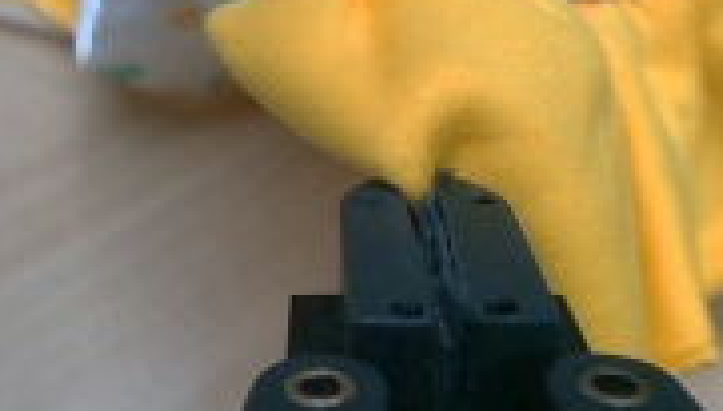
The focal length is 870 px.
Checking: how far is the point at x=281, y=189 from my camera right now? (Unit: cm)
About 22.3 centimetres.
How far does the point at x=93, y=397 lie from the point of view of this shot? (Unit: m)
0.186 metres from the camera.
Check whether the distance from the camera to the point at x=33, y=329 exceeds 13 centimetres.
Yep.
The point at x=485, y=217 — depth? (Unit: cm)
Somewhere near 9.8 centimetres.
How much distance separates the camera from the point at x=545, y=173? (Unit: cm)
Estimated at 11.4 centimetres.
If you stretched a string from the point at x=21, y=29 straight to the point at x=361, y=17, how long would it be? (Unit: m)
It's about 0.151 metres.
